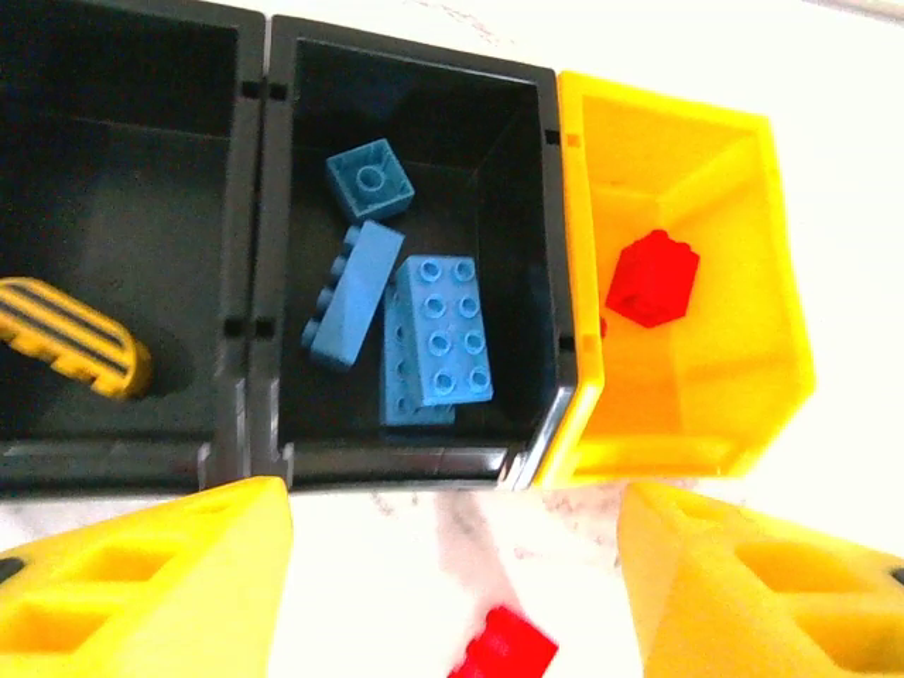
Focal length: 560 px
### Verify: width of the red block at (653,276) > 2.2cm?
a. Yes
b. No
a

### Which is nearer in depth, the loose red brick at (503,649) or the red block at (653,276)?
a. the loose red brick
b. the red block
a

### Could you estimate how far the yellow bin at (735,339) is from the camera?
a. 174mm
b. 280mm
b

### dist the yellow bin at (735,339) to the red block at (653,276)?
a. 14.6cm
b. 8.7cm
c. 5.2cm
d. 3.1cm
c

